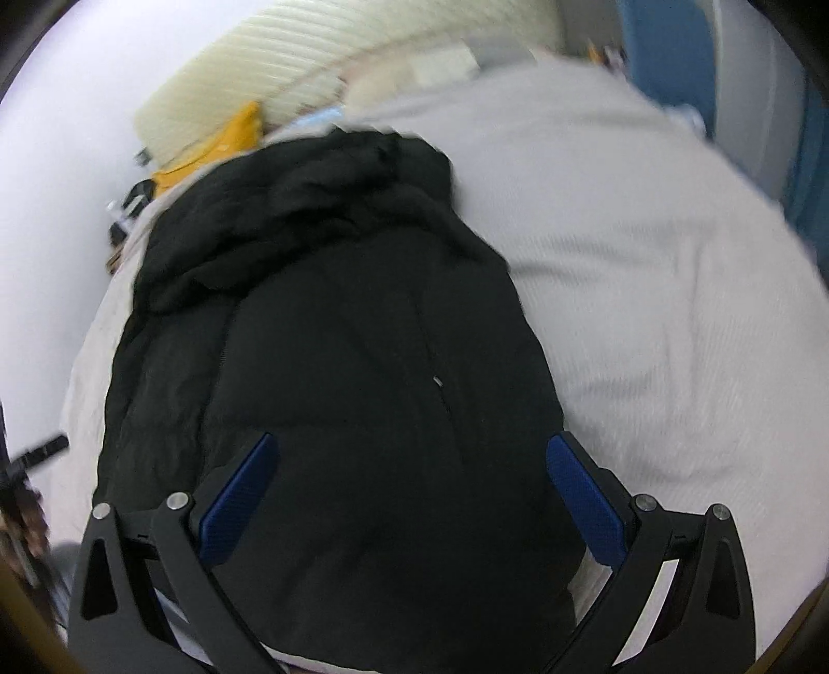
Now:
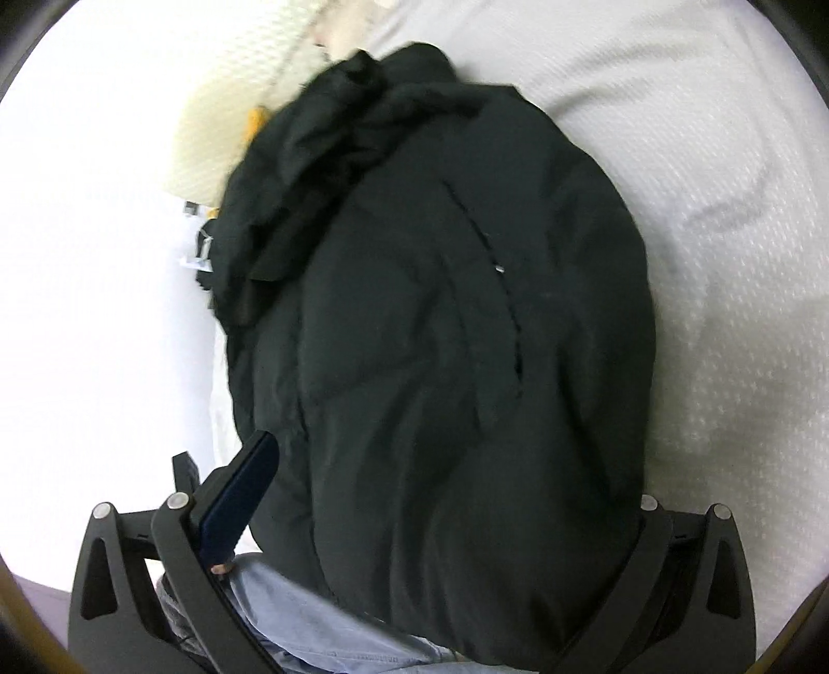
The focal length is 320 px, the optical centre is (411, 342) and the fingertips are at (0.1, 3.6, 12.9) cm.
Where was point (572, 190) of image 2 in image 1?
[525, 358]
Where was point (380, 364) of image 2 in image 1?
[311, 417]
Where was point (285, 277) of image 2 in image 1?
[221, 290]
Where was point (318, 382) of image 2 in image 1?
[235, 406]
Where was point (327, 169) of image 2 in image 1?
[311, 220]
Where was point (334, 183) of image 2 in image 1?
[309, 235]
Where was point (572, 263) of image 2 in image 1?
[514, 411]
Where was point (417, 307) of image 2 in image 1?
[360, 382]
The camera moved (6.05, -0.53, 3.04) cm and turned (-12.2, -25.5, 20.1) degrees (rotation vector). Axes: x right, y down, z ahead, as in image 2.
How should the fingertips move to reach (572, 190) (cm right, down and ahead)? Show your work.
Same point in image 1: (525, 358)
Lens distortion: too large to triangulate
Estimated depth ≈ 11.2 cm
Right of the camera ≈ 6.9 cm
Down from the camera ≈ -6.5 cm
Offset = (right, down, depth) − fingertips = (6.9, -6.5, 11.2) − (0.1, 3.6, 12.9) = (6.8, -10.1, -1.7) cm
Between the fingers? no
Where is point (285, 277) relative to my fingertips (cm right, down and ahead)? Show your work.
Same point in image 1: (221, 290)
Lens distortion: too large to triangulate
Estimated depth ≈ 32.5 cm
Right of the camera ≈ -13.8 cm
Down from the camera ≈ -7.1 cm
Offset = (right, down, depth) − fingertips = (-13.8, -7.1, 32.5) − (0.1, 3.6, 12.9) = (-13.9, -10.7, 19.6) cm
Between the fingers? no
